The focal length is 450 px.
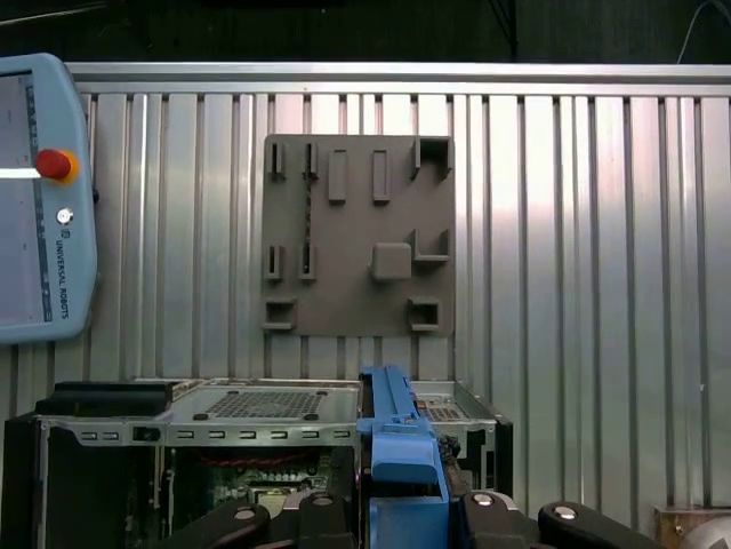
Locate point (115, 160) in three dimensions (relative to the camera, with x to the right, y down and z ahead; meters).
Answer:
(-0.276, -0.131, 0.495)

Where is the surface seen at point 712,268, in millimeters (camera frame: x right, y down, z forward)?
(383, -13, 493)

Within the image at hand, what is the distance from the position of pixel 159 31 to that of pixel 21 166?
1.106 meters

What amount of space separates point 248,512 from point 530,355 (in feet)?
1.438

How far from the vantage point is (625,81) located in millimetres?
500

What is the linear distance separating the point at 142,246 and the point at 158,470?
23.6cm

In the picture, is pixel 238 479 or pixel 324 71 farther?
pixel 324 71

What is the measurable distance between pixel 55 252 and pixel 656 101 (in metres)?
0.664

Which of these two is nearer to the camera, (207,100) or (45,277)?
(45,277)

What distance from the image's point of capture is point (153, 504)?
46.1cm

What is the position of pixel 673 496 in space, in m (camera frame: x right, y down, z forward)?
(0.335, 0.236, 0.486)

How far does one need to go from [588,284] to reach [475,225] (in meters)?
0.140

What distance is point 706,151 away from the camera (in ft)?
1.636

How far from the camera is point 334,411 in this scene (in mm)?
352

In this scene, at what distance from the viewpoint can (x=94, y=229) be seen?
457mm

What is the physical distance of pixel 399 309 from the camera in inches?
19.06

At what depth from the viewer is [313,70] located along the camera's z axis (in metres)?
0.499

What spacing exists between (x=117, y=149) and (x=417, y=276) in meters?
0.359

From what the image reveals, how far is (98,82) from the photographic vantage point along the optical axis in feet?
1.635

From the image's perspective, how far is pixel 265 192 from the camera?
0.485 meters

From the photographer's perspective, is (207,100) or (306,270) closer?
(306,270)
